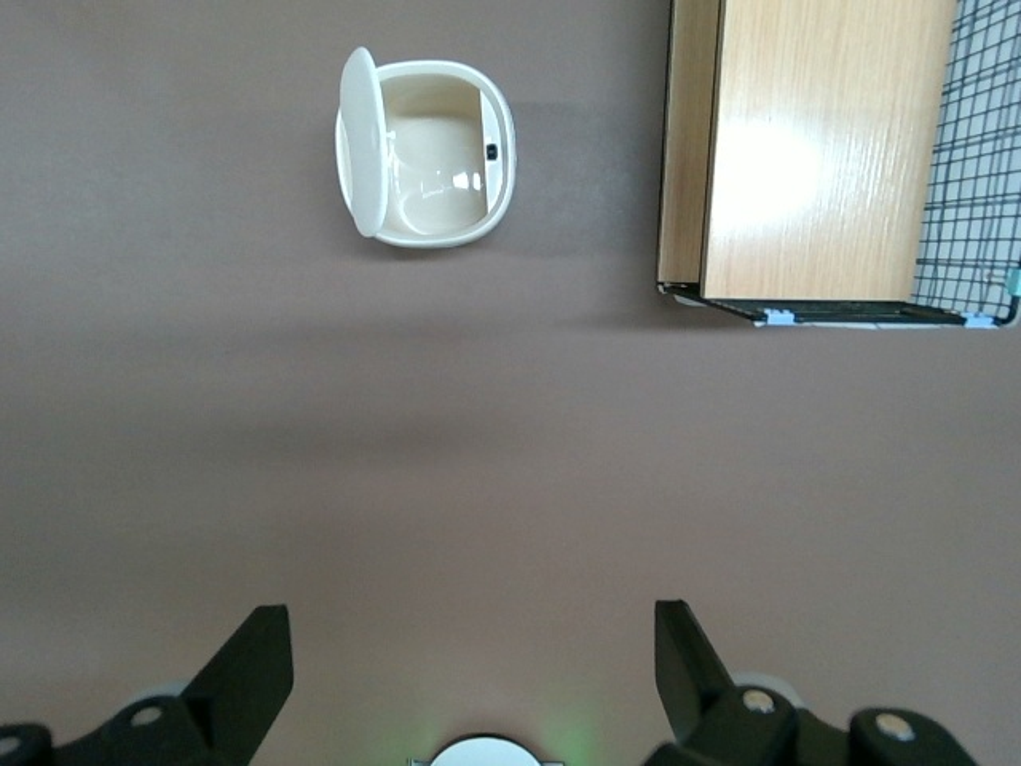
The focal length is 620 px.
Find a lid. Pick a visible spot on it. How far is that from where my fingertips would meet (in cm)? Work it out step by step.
Where the fingertips would meet: pixel (479, 595), depth ≈ 15.5 cm
Lid: pixel (362, 123), depth ≈ 42.5 cm
Ahead = object depth − fingertip depth = 42.5 − 15.5 = 27.0 cm
Right of the fingertips ≈ -9.8 cm
Down from the fingertips ≈ -23.4 cm
Straight-line distance = √(ahead² + right² + down²) = √(27.0² + (-9.8)² + (-23.4)²) = 37.0 cm
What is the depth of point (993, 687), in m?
0.717
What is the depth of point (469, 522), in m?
0.666
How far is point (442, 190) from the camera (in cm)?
58.3
